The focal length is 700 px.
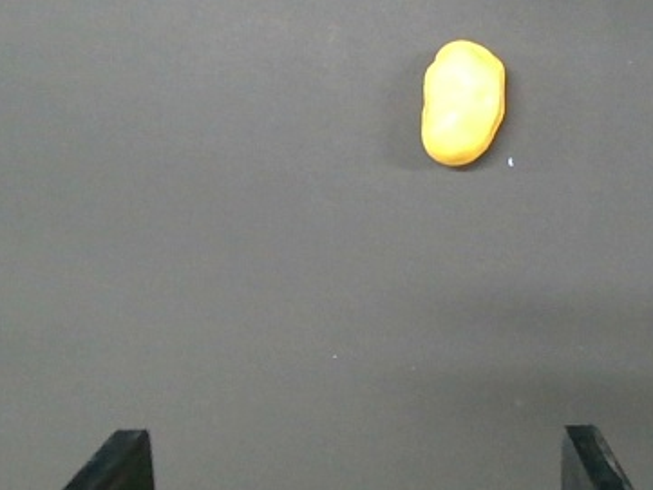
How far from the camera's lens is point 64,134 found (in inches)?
24.17

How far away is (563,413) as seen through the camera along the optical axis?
57.6 cm

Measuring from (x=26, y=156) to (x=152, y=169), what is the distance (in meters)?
0.112

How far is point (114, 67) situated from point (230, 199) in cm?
14.5

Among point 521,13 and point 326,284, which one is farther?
point 326,284

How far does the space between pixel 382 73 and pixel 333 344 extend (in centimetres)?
23.0

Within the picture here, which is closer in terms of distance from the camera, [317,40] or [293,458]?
[317,40]

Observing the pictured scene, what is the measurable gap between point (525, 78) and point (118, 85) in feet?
1.098

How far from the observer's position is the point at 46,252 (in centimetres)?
63.6

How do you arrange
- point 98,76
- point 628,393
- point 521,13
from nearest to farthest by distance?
point 521,13
point 628,393
point 98,76

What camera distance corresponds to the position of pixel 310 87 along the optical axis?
568 mm

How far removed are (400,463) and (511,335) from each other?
0.487 ft

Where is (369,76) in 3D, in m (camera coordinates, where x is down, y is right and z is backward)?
(-0.136, 0.036, -0.558)

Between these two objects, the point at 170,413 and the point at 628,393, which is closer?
the point at 628,393

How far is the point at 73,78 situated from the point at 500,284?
39.5 cm

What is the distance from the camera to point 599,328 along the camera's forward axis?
558mm

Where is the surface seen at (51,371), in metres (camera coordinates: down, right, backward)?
(0.111, -0.241, -0.655)

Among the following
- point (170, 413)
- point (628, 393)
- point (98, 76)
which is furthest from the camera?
point (170, 413)

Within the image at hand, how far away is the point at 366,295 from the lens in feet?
1.935

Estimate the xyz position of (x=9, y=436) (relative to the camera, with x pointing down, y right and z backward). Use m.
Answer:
(0.172, -0.283, -0.674)

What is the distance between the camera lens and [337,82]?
56.4 centimetres

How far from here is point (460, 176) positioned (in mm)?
558

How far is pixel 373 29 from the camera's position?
0.551 m
